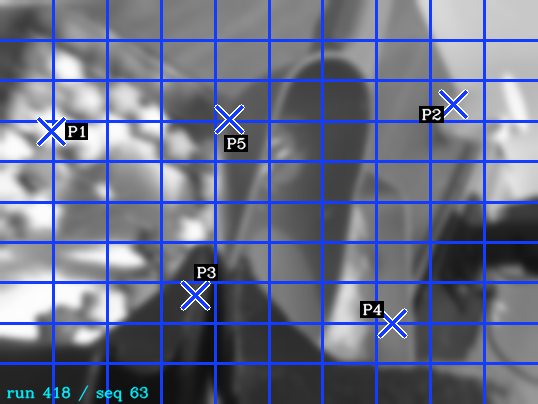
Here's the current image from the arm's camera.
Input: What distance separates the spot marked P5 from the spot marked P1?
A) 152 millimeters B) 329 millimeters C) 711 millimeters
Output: A
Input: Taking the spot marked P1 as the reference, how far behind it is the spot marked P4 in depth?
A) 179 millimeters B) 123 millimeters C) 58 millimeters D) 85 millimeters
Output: A
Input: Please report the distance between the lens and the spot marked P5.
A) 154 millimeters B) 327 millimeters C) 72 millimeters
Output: A
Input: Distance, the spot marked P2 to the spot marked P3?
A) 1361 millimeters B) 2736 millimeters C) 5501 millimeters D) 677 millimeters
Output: D
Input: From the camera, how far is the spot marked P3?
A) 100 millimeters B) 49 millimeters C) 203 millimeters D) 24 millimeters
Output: A
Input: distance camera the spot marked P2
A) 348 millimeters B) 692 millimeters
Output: B
